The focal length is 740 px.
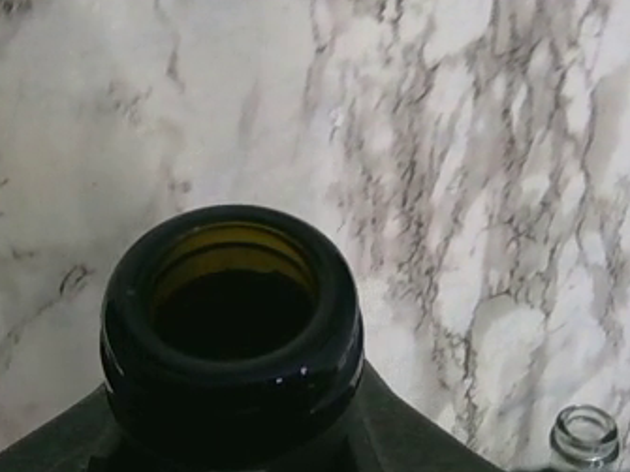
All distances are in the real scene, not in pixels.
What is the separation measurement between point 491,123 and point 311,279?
20.8 cm

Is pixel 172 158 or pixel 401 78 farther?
pixel 401 78

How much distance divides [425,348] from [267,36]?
175mm

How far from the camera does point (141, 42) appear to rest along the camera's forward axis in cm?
20.9

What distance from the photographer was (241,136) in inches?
9.45

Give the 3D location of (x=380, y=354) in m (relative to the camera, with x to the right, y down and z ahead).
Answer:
(0.029, 0.053, 0.329)

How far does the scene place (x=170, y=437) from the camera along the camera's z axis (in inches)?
3.59

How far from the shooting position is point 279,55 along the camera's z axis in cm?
23.2

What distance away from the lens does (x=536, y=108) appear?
0.299 m

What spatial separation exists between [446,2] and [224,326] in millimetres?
180

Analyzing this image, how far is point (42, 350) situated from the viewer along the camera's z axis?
243 millimetres

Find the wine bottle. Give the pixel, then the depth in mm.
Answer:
(228, 311), 109 mm

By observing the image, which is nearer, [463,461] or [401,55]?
[463,461]

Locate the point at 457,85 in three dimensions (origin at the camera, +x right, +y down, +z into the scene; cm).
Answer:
(5.2, -5.5, 27.3)

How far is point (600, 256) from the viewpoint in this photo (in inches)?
14.67

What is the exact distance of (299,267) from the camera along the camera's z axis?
0.104 metres

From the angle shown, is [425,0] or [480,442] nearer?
[425,0]
